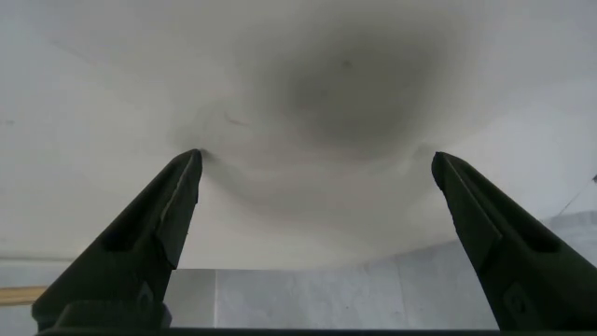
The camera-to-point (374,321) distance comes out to 67.0 cm.
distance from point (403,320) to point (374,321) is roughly 6.3 cm
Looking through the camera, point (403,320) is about 64.3 cm away.
